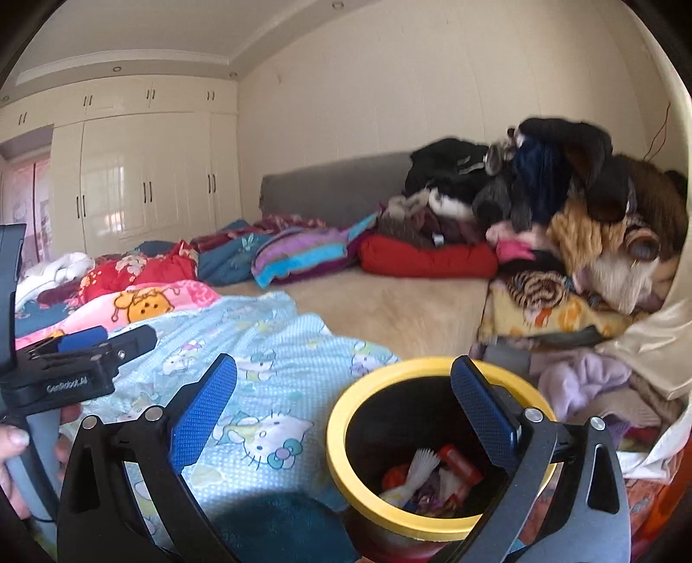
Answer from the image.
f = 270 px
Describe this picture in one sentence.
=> Gripper jaws are held near a yellow-rimmed bin with some trash in it, in front of a bed covered with patterned blankets and a big heap of clothes.
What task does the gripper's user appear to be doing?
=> They seem to be tidying a cluttered room and putting trash in a bin.
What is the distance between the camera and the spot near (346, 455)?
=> 22.5 cm
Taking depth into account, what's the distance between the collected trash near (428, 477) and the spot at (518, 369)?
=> 52.5 cm
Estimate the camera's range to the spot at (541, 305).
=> 64.8 cm
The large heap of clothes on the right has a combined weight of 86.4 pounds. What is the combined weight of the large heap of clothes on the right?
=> The heap of clothes weighs 86.4 pounds in total.
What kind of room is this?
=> A cluttered bedroom
